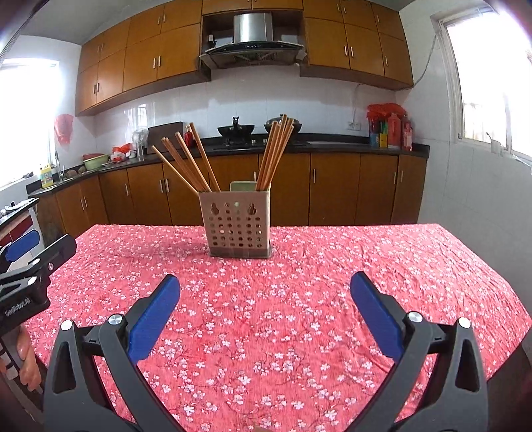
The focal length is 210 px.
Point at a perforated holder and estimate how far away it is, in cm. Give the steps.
Pixel: (235, 218)
Endpoints: (204, 225), (269, 224)
Apparent size = sqrt((269 - 204)**2 + (225 - 224)**2) = 65 px
Actual size ~ 12.4 cm
Distance from the camera = focal length * actual size / apparent size = 210 * 12.4 / 65 = 40.1 cm
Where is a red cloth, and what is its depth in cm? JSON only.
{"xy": [270, 342], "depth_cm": 21.9}
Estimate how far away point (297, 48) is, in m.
1.172
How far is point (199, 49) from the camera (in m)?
1.198
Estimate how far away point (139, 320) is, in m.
0.066
